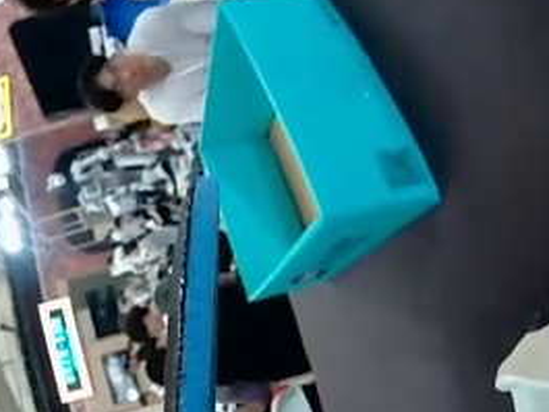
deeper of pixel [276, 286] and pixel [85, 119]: pixel [85, 119]
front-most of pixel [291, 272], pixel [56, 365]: pixel [291, 272]
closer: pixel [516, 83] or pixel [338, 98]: pixel [516, 83]
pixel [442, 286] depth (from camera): 453 mm
